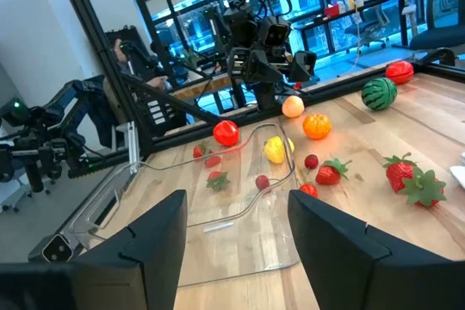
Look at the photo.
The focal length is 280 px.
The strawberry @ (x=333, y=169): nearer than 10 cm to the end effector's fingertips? nope
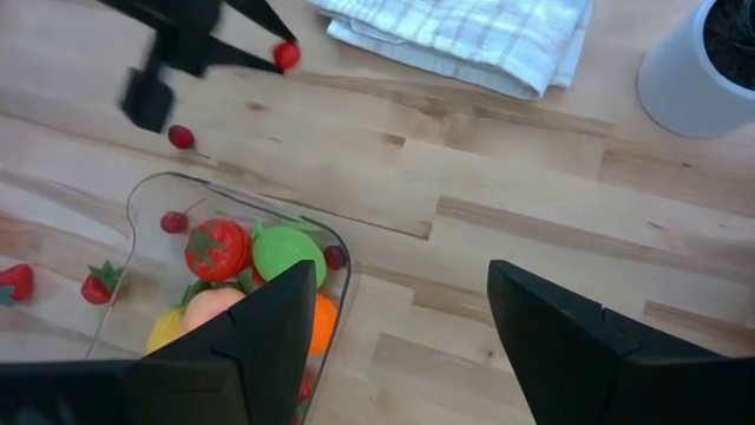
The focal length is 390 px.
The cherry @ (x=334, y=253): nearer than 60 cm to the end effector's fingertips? yep
